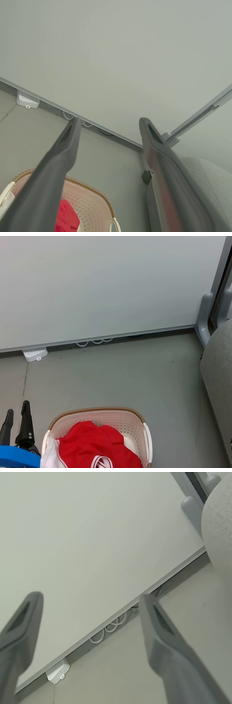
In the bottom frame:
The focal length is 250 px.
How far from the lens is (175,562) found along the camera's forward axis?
0.754 m

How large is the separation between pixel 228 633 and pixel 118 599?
323mm

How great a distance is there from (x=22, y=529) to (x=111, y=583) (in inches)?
11.68

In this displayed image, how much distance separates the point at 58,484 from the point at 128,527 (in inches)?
8.41

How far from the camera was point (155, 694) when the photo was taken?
61.8 cm

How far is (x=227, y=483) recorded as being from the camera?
382 mm

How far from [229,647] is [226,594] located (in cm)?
16.1

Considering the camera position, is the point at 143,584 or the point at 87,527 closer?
the point at 87,527

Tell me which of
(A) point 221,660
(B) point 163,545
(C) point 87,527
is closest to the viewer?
(A) point 221,660

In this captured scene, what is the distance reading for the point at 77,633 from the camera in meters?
0.818

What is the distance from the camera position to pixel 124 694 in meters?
0.678

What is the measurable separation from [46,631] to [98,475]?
19.43 inches

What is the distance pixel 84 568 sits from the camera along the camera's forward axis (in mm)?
698

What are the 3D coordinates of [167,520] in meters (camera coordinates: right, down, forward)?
(0.139, -0.186, 0.681)

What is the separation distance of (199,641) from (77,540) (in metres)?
0.414

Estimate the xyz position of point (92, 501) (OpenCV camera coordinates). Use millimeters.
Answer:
(-61, -218, 611)

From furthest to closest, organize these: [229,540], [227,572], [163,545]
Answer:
1. [163,545]
2. [227,572]
3. [229,540]

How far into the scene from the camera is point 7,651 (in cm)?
7.0

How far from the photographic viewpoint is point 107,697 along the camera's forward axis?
703 millimetres

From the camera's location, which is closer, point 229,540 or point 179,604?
point 229,540

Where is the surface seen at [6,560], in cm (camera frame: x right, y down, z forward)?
(-29.9, -7.4, 63.9)

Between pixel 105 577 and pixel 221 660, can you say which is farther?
pixel 105 577

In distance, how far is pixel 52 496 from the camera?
0.585m
